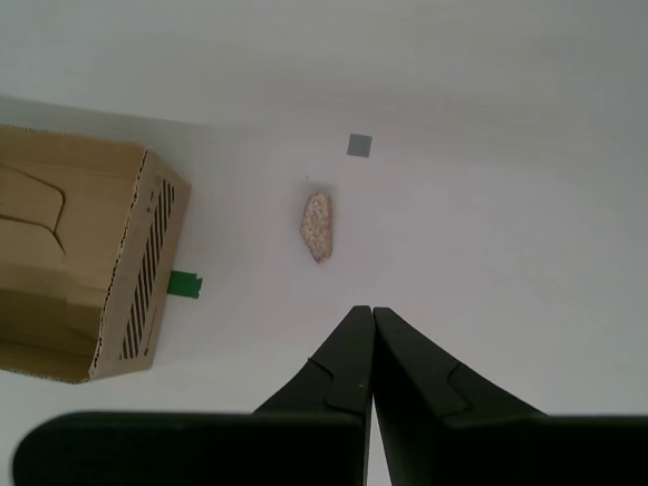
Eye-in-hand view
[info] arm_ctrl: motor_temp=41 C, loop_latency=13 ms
depth check: the spot at (x=6, y=100) vs the rock seen at (x=317, y=226), which is farther
Answer: spot at (x=6, y=100)
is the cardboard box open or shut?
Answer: the box is open at the top.
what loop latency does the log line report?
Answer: the log reports a loop latency of 13 ms.
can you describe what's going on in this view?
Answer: it's a view down onto a plain white surface with a rough, speckled brownish stone near the middle and a small grey square just above it. a cardboard box with a striped side sits on the left, next to a bit of green tape. the dark gripper fingers come in from the bottom.
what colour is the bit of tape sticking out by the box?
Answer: green
I want to know how far the spot at (x=298, y=240) is from the spot at (x=141, y=426). [mm]
Answer: 437
How much distance lies between the rock seen at (x=317, y=226) and the spot at (x=202, y=110), point to point? [mm]
Answer: 203
